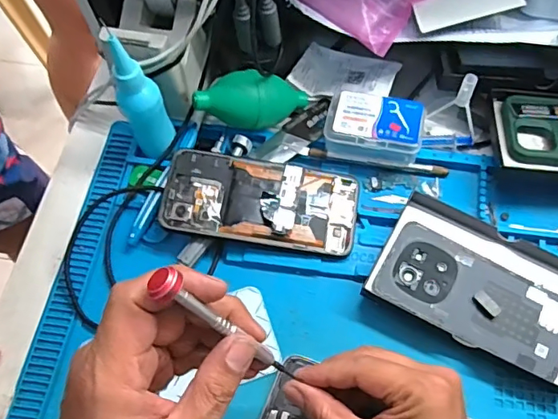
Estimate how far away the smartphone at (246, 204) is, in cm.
42.4
